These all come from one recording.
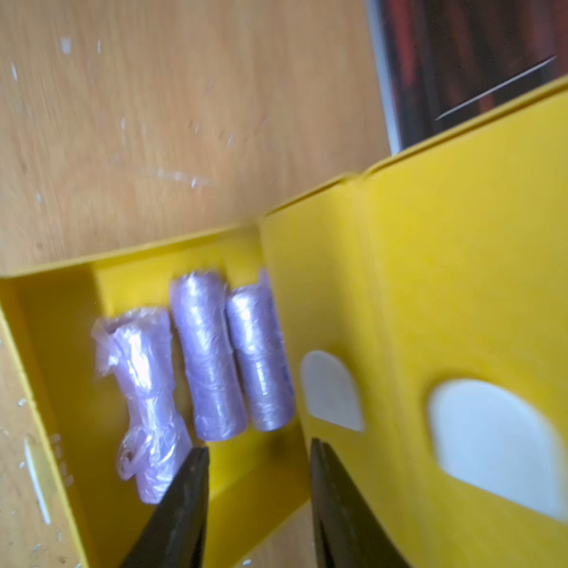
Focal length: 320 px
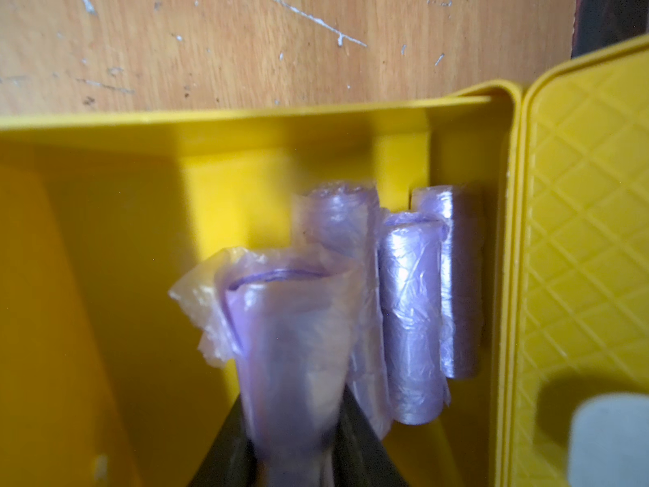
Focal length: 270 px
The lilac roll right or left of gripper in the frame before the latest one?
Left.

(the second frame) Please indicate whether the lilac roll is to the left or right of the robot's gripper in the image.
Right.

